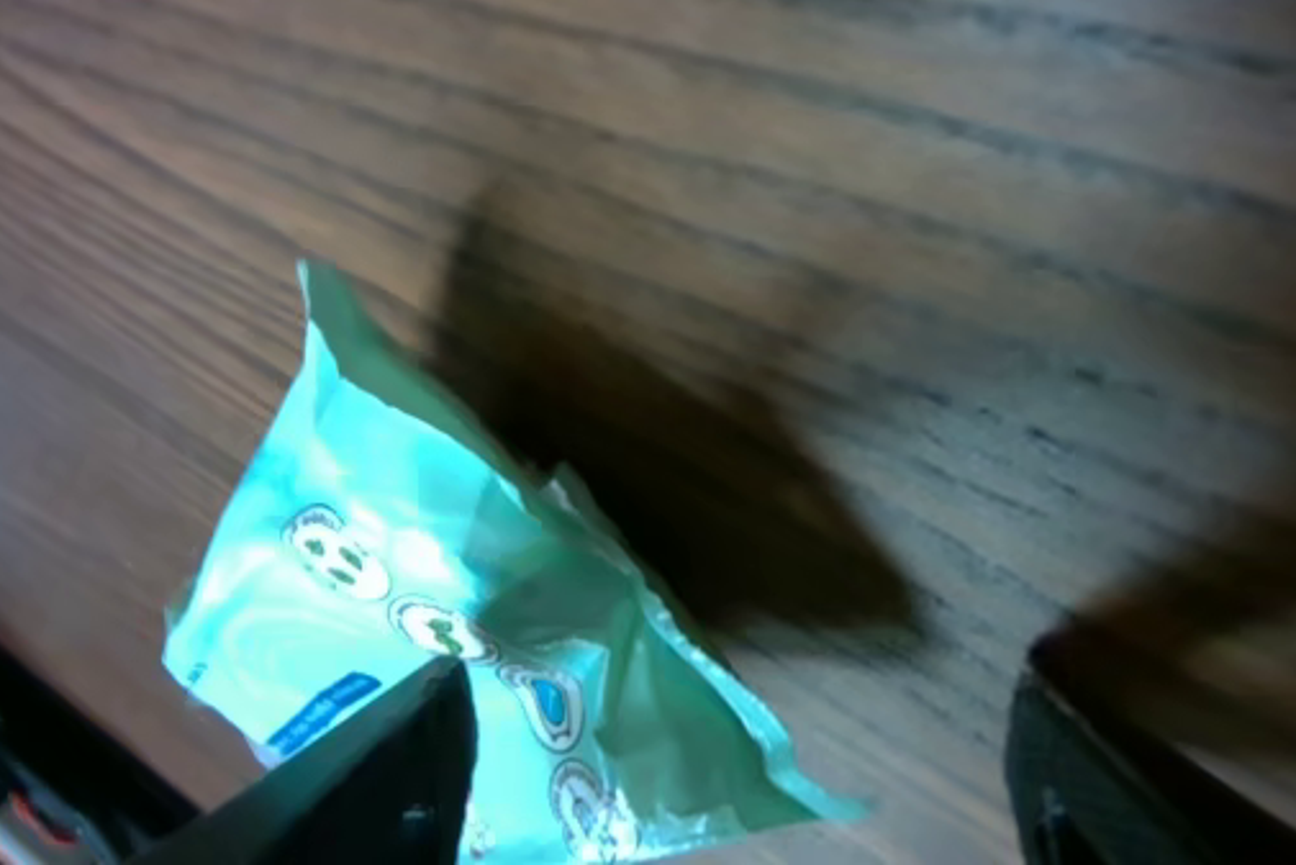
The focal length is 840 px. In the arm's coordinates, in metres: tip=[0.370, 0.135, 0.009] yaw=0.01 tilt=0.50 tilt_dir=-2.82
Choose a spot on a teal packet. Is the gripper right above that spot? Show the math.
Teal packet: at (401, 555)
Spot straight below the gripper: (796, 609)
Gap right in the picture ≈ -0.038 m
Gap up in the picture ≈ 0.014 m
Picture right, in the arm's axes = (cos(yaw), sin(yaw)) = (cos(0.01), sin(0.01)) = (1.000, 0.010)
Picture up, in the arm's axes = (-sin(yaw), cos(yaw)) = (-0.010, 1.000)
Move = gap right × picture right + gap up × picture up = -0.038 × (1.000, 0.010) + 0.014 × (-0.010, 1.000) = (-0.038, 0.014) m
New position = tip + move = (0.370, 0.135) + (-0.038, 0.014) = (0.332, 0.149) m
Length of the move = √((-0.038)² + 0.014²) = 0.040 m
Lined up (within 0.02 m)? 0.040 ≥ 0.02, so no
